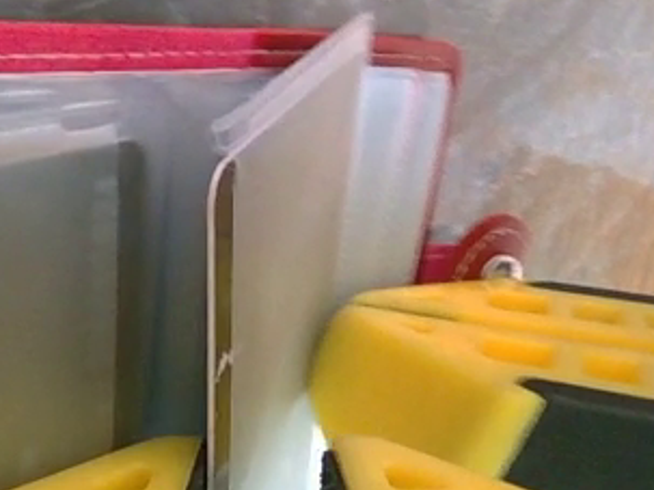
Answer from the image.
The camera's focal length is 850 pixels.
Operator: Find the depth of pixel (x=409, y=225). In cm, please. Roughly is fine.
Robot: About 15 cm.
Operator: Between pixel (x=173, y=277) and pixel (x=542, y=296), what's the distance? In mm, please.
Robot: About 70 mm.
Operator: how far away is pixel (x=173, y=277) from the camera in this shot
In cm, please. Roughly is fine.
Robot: About 10 cm.
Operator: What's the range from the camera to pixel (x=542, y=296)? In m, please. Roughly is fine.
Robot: About 0.14 m.
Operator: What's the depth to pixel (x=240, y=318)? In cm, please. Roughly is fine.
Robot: About 11 cm.
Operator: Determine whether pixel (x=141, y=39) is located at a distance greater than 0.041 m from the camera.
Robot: Yes.
